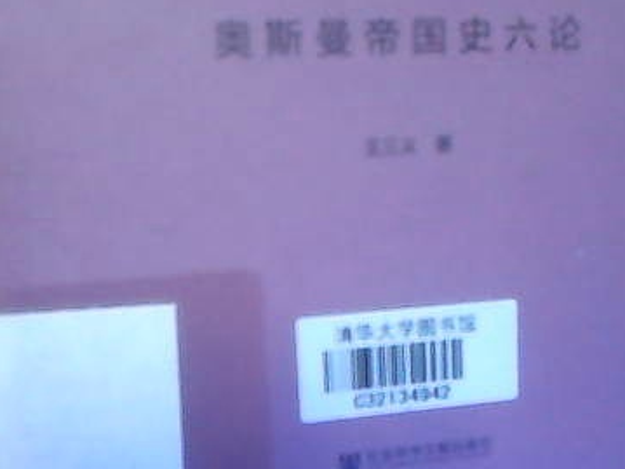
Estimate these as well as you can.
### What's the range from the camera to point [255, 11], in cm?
Depth: 11.6 cm.

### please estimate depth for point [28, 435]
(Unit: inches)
4.6 in from the camera.

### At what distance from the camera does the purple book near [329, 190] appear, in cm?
It's about 12.2 cm away.

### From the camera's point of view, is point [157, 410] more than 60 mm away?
Yes.

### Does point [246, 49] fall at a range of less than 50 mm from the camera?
No.

